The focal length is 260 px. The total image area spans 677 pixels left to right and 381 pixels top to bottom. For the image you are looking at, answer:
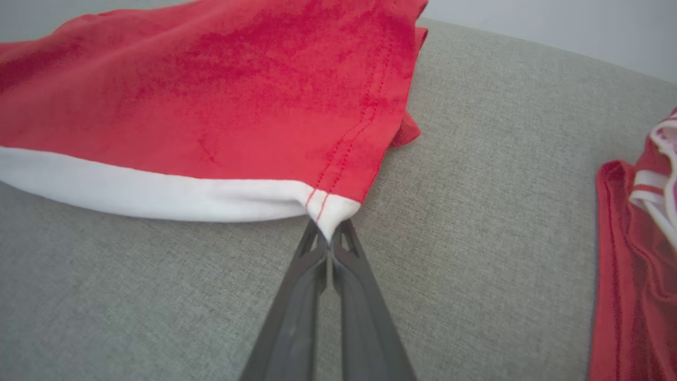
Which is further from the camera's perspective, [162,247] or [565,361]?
[162,247]

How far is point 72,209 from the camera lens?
0.139 metres

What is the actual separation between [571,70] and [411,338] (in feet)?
0.779

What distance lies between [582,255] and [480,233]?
4.5 centimetres

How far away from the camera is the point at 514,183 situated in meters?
0.133

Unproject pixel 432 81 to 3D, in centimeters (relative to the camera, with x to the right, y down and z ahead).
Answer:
(6.7, -7.6, 18.1)

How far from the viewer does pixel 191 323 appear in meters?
0.109

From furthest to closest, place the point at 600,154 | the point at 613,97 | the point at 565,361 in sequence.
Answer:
the point at 613,97 → the point at 600,154 → the point at 565,361

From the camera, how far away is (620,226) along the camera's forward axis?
114mm

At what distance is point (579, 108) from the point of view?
16.7cm

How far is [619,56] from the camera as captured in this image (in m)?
0.319

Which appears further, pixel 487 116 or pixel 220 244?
pixel 487 116

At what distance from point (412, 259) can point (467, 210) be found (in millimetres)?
38

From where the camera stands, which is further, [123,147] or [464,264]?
[123,147]

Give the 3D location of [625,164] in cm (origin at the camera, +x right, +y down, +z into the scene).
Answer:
(14.5, -1.2, 12.3)

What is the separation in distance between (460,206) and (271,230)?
93 millimetres

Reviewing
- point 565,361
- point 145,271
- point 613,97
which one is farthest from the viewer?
point 613,97

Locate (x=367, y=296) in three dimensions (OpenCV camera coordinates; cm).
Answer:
(0.8, 2.7, 6.5)

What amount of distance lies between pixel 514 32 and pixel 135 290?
0.500 m

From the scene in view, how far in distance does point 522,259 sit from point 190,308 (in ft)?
0.484

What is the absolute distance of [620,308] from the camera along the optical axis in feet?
0.319

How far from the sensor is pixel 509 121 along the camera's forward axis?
6.22 inches

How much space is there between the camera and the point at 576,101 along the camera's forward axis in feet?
0.566
